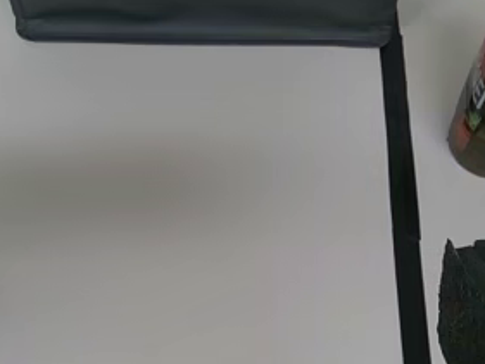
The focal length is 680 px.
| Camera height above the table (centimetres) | 43.5 |
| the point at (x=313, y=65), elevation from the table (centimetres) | 0.0 |
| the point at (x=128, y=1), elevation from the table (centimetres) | 4.4 |
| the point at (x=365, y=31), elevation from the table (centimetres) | 1.5 |
